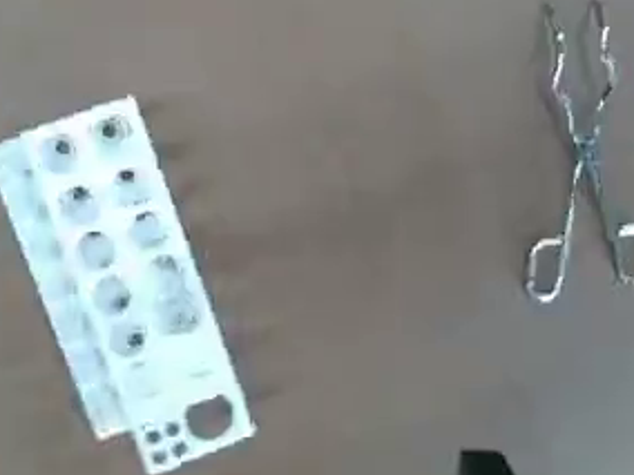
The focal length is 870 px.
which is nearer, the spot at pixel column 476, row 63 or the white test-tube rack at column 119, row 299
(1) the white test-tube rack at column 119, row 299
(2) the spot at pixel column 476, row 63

1

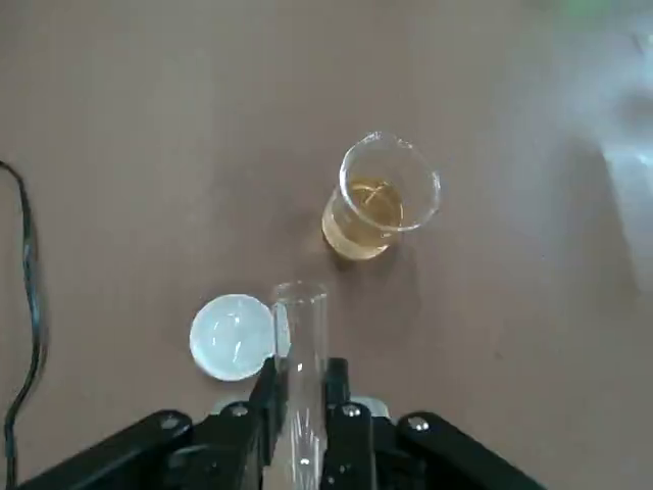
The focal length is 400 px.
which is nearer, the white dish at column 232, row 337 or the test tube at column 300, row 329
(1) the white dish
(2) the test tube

2

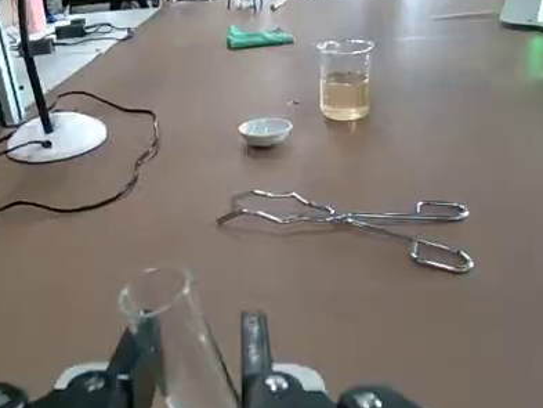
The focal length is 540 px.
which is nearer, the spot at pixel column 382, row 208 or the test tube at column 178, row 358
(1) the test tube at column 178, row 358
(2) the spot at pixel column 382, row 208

1

